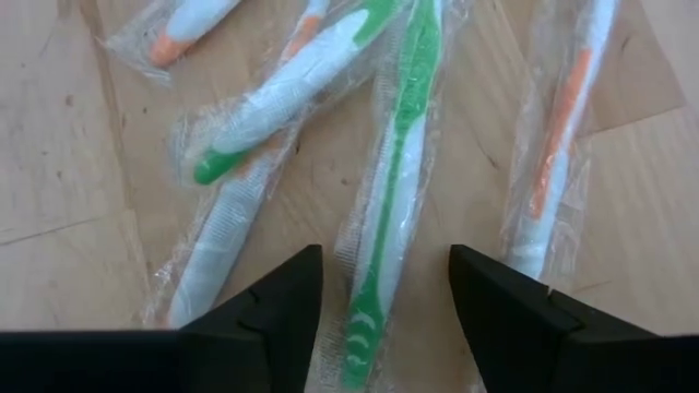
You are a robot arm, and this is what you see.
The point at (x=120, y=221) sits 93 millimetres from the camera.
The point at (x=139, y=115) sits 96 millimetres from the camera.
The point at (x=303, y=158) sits 99 millimetres from the camera.
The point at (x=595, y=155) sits 106 millimetres from the camera.
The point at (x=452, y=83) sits 104 millimetres from the camera.
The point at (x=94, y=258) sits 92 millimetres from the camera.
